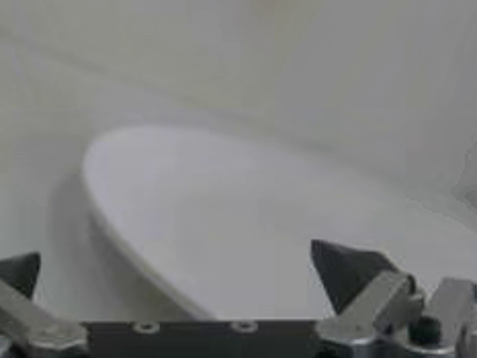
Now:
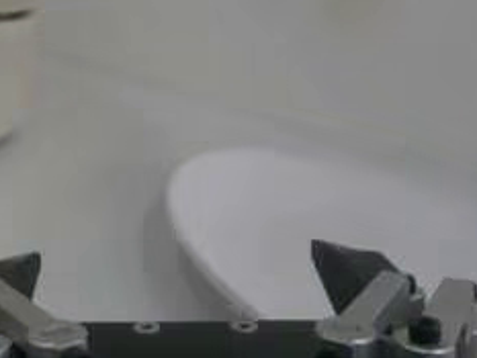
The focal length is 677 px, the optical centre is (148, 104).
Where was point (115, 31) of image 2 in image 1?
[40, 4]
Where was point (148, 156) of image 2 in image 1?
[66, 130]
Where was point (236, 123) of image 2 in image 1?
[159, 105]
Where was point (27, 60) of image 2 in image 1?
out of view
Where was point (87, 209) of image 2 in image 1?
out of view
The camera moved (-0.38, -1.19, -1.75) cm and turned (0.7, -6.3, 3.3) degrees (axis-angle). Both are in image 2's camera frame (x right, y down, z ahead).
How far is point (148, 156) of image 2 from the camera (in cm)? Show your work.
Match in image 1: (66, 130)
Lens distortion: small
Without the rotation = (66, 130) rotated by (-0.7, 6.3, -3.3) degrees = (143, 141)
Parallax in y = 141 − 156 = -15 px
Pixels from centre = 141 − 104 = 37 px
Depth = (focal length × move down − pixels from centre × move ahead) ÷ parallax = (677 × (-1.19) − 37 × (-1.75)) ÷ (-15) = (-805.63 − (-64.75)) ÷ (-15) = -740.88 ÷ (-15) = 49.4 cm
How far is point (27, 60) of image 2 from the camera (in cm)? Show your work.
Match in image 1: out of view, so can't triangulate
Depth ≈ 44.2 cm
